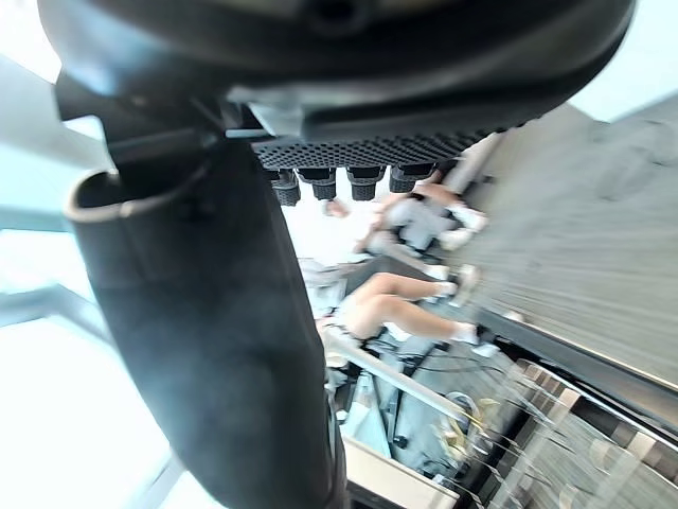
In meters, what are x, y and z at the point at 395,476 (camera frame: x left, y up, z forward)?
(-0.101, -0.414, 0.609)

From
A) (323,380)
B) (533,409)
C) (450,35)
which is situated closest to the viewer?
(450,35)

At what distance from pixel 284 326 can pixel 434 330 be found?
4.815ft

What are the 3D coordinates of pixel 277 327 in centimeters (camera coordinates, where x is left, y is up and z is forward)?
(1.4, -1.4, 6.7)

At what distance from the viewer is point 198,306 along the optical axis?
0.061 m

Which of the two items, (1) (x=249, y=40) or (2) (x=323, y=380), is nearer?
(1) (x=249, y=40)

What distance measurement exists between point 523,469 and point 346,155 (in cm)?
51.8

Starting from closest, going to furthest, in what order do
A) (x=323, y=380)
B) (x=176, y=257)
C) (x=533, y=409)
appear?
(x=176, y=257)
(x=323, y=380)
(x=533, y=409)

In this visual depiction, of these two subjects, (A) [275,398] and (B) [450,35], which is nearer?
(B) [450,35]

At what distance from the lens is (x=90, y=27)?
0.037 metres

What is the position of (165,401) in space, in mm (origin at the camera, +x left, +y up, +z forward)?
(36, -29, 65)

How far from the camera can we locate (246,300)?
0.208 ft

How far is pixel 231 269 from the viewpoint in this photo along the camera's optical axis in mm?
62

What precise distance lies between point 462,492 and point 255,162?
0.588 meters

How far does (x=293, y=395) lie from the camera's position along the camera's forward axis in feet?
0.232

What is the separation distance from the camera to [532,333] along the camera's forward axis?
1.170 ft

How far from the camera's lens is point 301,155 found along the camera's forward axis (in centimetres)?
7.0

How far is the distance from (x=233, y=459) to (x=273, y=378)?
0.021 m

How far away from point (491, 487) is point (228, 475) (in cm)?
52.4

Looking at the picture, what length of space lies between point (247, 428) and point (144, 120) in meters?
0.062

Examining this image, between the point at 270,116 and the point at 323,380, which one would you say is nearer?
the point at 270,116

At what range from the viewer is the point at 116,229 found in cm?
5.4

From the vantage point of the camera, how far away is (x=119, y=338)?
0.199 ft
